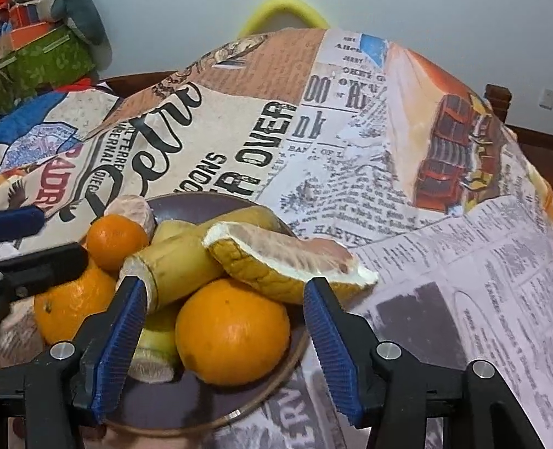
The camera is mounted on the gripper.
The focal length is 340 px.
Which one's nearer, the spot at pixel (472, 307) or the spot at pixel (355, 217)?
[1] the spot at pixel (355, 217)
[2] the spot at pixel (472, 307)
[2] the spot at pixel (472, 307)
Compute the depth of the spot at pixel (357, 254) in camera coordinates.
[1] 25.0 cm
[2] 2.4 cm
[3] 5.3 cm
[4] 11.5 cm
[1] 25.0 cm
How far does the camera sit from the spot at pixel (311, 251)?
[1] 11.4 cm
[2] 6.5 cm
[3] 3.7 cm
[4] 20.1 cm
[4] 20.1 cm
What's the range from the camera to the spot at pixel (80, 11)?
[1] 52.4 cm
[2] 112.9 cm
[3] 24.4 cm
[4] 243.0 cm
[2] 112.9 cm
